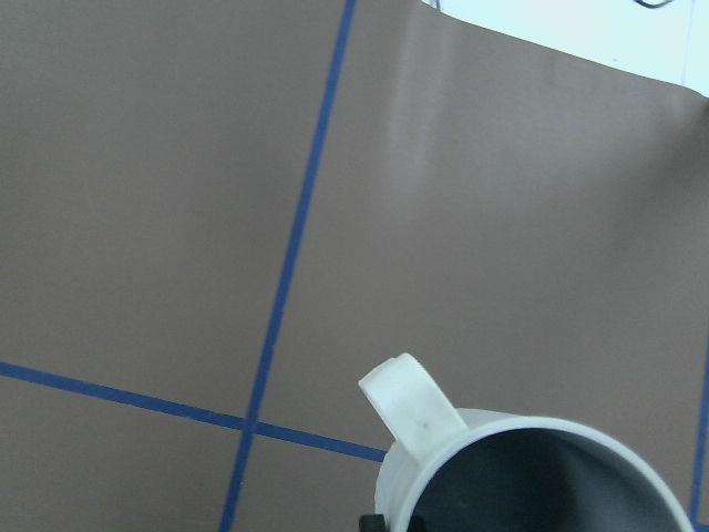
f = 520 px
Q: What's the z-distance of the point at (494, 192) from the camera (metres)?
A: 0.475 metres
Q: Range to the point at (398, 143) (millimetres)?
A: 466 millimetres
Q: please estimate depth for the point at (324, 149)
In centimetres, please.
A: 45.7 centimetres
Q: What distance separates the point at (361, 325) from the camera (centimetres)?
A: 44.8 centimetres
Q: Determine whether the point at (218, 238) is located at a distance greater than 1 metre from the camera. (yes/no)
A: no
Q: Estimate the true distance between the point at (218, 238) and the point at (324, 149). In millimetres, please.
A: 121 millimetres
